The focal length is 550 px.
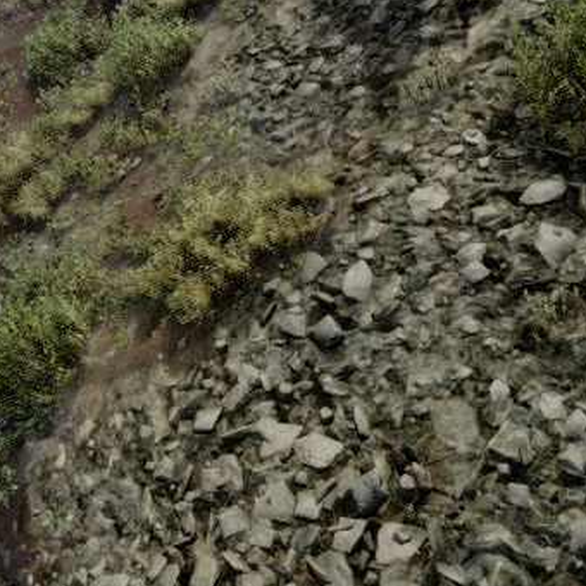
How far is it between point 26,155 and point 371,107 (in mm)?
4066

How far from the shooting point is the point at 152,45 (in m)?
5.67

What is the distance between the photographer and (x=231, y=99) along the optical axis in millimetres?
5273

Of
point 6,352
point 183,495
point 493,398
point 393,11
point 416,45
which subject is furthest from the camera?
point 393,11

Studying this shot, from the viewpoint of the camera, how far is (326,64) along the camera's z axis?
16.2ft

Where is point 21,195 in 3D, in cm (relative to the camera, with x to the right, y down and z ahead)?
(-301, -106, 619)

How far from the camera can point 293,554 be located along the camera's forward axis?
9.67 ft

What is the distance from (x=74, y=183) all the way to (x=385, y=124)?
333cm

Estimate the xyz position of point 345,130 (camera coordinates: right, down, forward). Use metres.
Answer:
(0.42, -1.27, 4.43)

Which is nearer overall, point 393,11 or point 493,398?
point 493,398

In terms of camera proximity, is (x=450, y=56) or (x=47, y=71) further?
(x=47, y=71)

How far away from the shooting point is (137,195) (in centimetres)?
520

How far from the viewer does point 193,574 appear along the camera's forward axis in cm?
315

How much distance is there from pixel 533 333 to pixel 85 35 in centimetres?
776

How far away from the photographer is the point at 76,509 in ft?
12.3

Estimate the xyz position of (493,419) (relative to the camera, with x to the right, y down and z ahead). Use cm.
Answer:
(107, 68, 289)

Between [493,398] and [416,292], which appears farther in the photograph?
[416,292]

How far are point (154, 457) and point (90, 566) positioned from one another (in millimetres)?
779

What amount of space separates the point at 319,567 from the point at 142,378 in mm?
1942

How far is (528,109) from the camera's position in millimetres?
3764

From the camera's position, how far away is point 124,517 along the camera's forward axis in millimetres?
3545

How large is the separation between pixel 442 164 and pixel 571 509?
2327 mm

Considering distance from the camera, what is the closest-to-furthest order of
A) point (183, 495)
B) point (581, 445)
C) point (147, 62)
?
point (581, 445) < point (183, 495) < point (147, 62)
